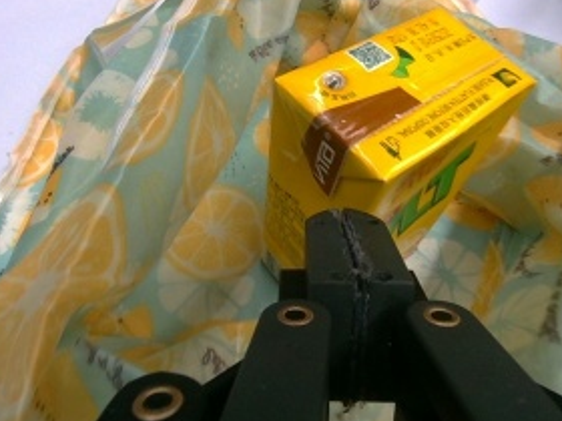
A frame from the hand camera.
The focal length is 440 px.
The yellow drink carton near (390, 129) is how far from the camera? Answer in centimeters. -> About 12.2 centimetres from the camera.
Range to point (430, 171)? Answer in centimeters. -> About 13.1 centimetres.
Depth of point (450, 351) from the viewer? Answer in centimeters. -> I'd estimate 6.2 centimetres.
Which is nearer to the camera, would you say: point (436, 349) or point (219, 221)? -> The nearer one is point (436, 349).
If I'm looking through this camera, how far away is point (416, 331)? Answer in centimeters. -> Somewhere near 6.7 centimetres.
